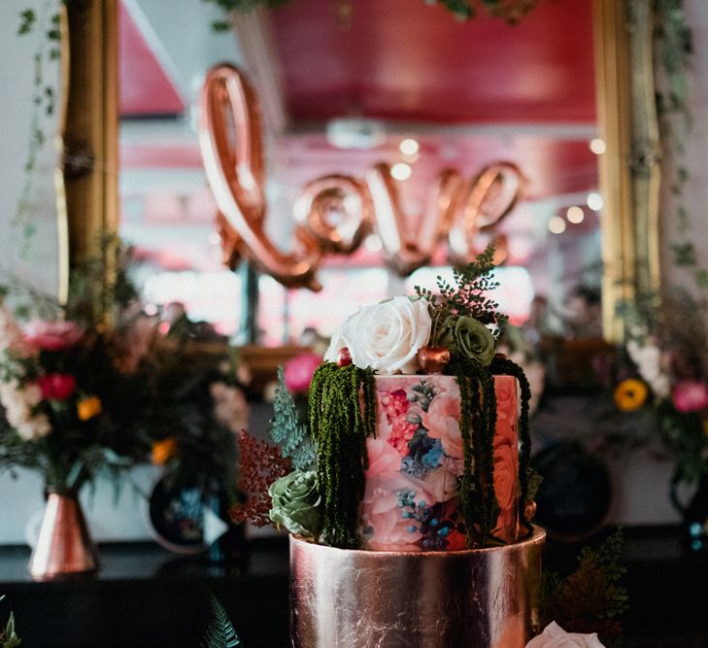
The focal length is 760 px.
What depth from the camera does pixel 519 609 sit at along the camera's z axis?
2.81 ft

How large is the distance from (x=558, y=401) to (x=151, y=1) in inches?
62.6

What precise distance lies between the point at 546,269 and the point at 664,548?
793 millimetres

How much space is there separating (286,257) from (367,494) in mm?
1337

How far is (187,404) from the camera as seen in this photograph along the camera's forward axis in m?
1.96

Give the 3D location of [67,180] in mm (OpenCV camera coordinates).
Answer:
(-765, -384, 2041)

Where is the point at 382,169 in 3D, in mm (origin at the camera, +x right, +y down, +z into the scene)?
(78, -430, 2129)

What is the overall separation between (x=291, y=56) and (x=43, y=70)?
0.68 m

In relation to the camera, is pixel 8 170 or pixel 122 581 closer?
pixel 122 581

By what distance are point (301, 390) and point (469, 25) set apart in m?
1.18

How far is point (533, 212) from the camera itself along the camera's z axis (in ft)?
7.11

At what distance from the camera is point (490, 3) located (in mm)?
2193

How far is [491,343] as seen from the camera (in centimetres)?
89

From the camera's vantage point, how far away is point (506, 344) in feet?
6.55

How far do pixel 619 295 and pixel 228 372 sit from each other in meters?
1.11

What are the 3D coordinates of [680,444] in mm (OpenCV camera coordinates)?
(858, 317, 2010)

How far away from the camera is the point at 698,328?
2.11 meters

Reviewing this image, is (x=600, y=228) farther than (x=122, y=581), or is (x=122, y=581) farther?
(x=600, y=228)

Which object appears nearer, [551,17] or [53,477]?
[53,477]

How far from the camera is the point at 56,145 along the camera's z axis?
2023 millimetres

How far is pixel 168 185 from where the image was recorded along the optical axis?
2102 millimetres
